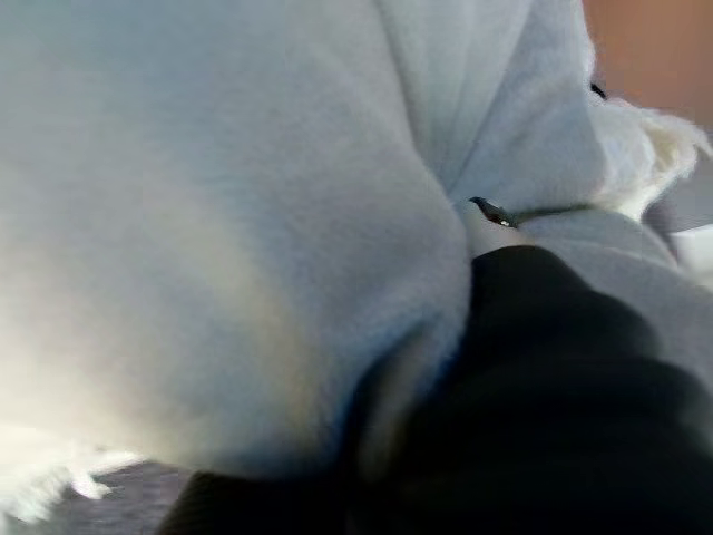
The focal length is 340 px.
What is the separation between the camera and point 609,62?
0.732 meters

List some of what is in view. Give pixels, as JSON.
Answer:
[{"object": "dark cover", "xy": [558, 378]}]
